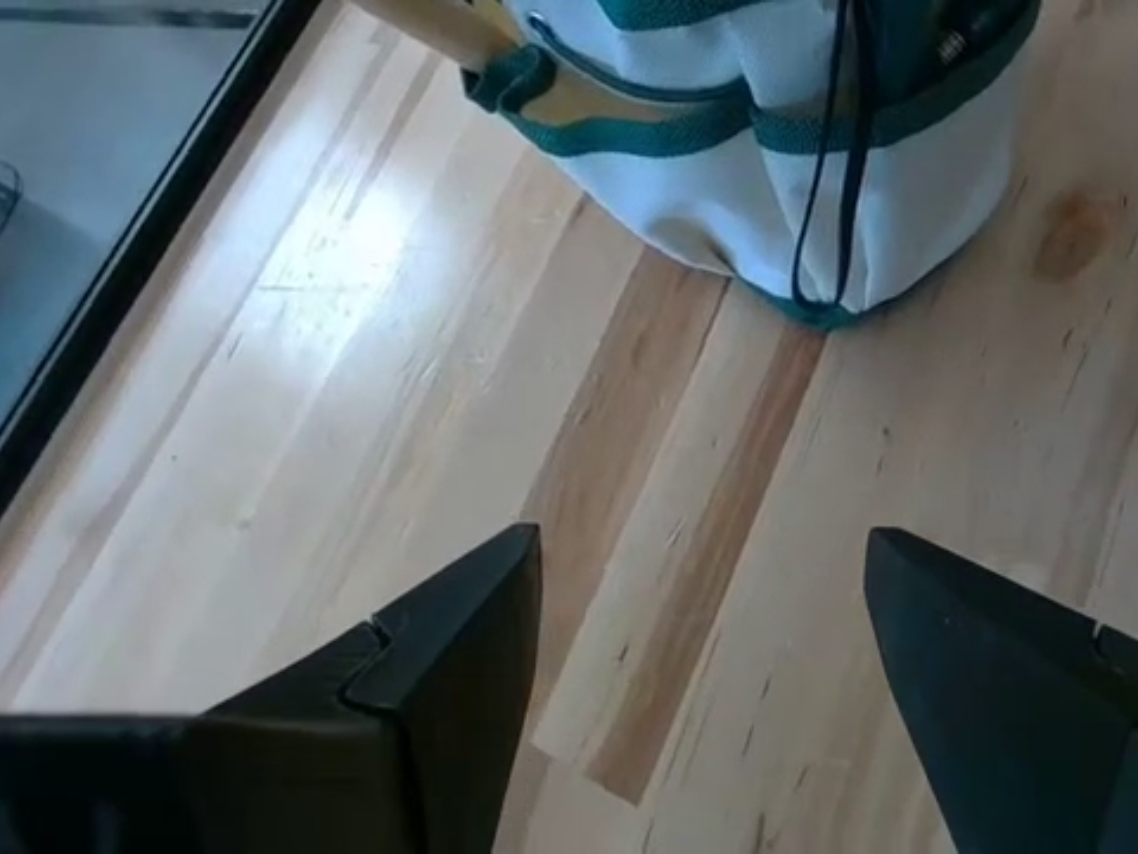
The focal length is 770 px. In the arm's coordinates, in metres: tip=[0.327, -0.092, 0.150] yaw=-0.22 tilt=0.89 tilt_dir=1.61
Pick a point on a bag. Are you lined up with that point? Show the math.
Bag: at (816, 143)
Spot straight below the gripper: (807, 717)
Offset right in the image ≈ 0.026 m
Offset up in the image ≈ 0.117 m
Image right, in the arm's axes = (cos(yaw), sin(yaw)) = (cos(-0.22), sin(-0.22)) = (0.976, -0.218)
Image up, in the arm's axes = (-sin(yaw), cos(yaw)) = (0.218, 0.976)
Move = offset right × image right + offset up × image up = 0.026 × (0.976, -0.218) + 0.117 × (0.218, 0.976) = (0.051, 0.109) m
New position = tip + move = (0.327, -0.092) + (0.051, 0.109) = (0.378, 0.017) m
Length of the move = √(0.051² + 0.109²) = 0.120 m
Lined up (within 0.02 m)? 0.120 ≥ 0.02, so no
